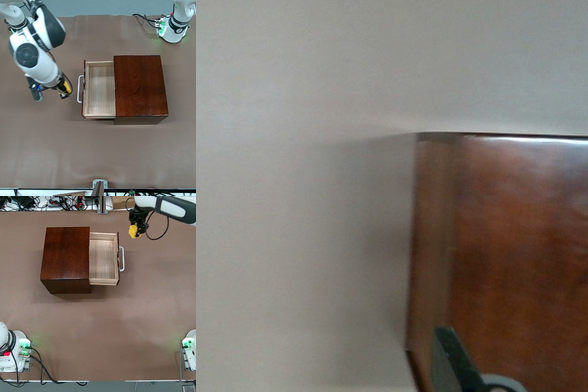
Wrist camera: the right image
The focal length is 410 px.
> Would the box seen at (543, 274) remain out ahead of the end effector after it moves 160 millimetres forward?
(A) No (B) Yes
B
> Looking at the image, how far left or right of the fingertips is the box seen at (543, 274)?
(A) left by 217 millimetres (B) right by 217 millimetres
B
